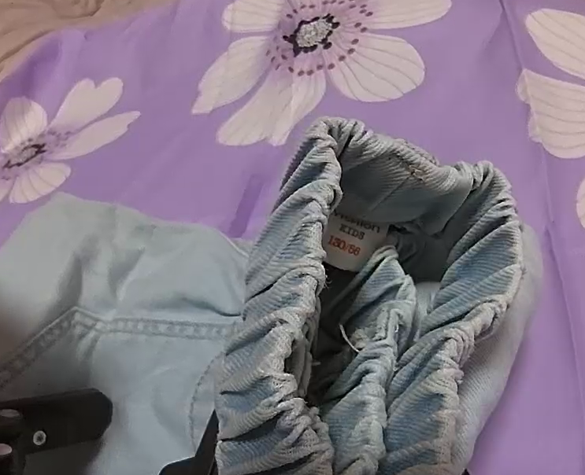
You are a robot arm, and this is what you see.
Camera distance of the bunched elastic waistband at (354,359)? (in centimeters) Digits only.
10.9
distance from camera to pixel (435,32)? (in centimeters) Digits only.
30.5
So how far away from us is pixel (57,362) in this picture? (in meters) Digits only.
0.140
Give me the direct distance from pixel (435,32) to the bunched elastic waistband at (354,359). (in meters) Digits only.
0.272
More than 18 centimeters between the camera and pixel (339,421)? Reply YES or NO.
NO.
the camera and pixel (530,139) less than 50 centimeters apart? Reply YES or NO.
YES.
